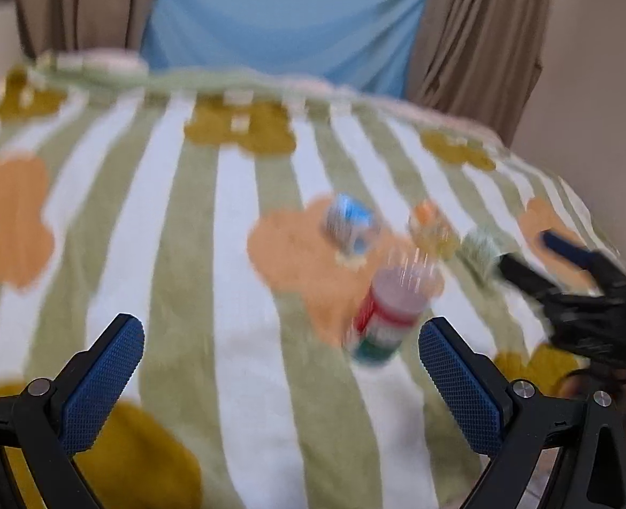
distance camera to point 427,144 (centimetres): 84
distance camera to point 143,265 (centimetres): 38
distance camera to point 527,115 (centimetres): 130
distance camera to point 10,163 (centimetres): 39
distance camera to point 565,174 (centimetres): 112
